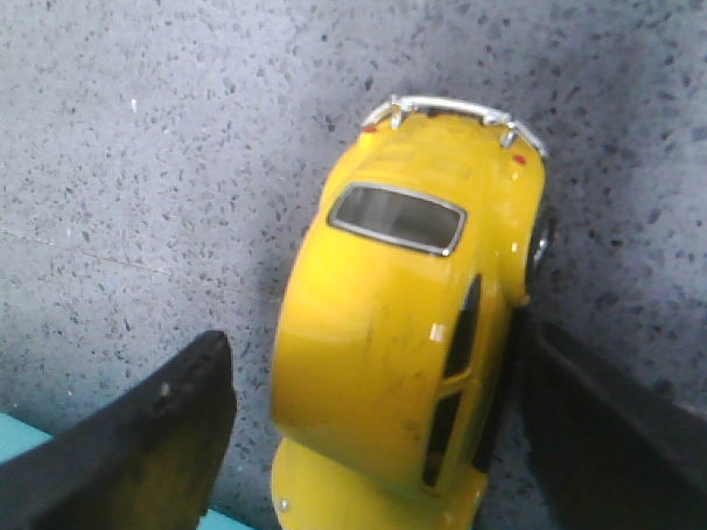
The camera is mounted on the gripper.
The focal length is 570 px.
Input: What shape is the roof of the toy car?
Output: The roof of the toy car is rounded and curved.
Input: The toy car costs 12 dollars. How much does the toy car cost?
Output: The toy car costs 12 dollars.
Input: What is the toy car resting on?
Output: The toy car is resting on a grey speckled surface.
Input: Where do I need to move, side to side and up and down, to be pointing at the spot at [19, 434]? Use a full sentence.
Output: Move the gripper 12.2 cm to the left and 6.5 cm down.
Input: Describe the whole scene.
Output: A yellow toy car sits on a grey speckled surface, seen from above. Two dark, blurry gripper fingers are on either side of it. A bit of teal shows at the lower left.
